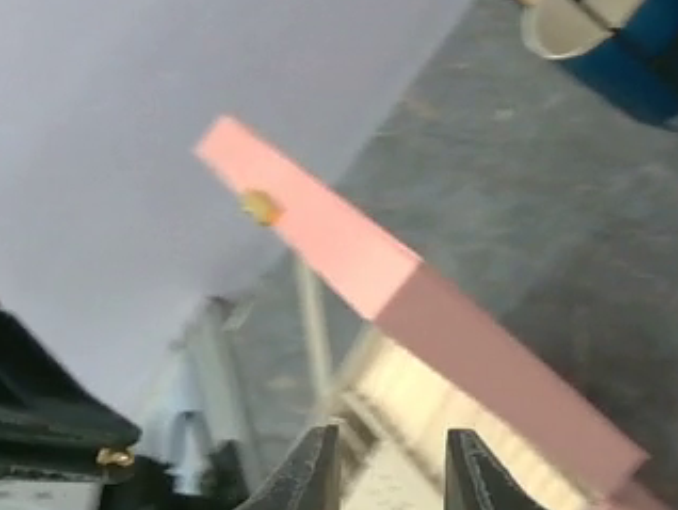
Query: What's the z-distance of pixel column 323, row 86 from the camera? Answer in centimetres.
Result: Around 85.3 centimetres.
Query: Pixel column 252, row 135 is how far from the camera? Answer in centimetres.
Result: Around 42.6 centimetres.
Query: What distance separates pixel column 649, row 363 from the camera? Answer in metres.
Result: Around 0.471 metres.
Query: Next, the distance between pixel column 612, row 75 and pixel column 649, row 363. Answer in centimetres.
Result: Around 16.4 centimetres.
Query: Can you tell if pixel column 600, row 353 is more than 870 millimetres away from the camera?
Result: No.
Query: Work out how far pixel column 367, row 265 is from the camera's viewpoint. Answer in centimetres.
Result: Around 29.8 centimetres.
